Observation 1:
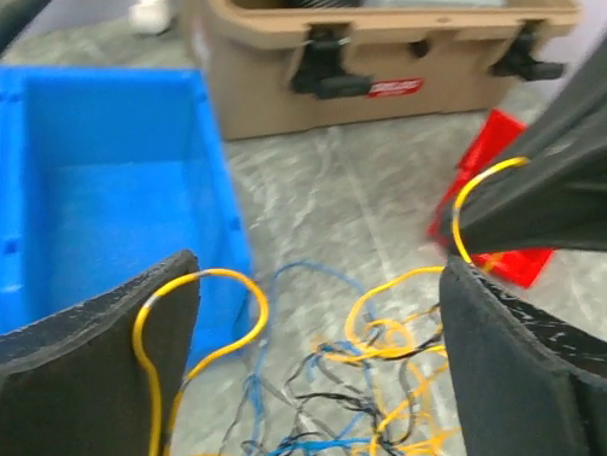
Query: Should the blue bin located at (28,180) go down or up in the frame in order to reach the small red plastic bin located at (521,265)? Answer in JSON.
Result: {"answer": "down"}
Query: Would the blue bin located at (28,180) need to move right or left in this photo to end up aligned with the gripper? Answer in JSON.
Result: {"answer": "right"}
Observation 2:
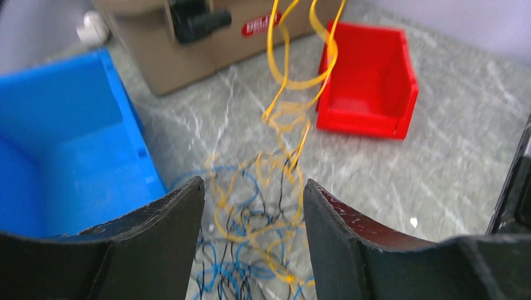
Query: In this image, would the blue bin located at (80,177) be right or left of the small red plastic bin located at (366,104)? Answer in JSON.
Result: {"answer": "left"}
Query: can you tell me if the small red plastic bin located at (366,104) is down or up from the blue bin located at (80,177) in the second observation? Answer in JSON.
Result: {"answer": "up"}
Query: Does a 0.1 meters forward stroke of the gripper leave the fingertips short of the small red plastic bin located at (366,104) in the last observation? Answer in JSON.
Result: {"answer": true}
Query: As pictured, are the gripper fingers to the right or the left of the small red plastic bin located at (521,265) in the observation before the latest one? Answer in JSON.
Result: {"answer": "left"}
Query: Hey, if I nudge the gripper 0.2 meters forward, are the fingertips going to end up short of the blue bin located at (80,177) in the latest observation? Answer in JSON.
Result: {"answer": false}
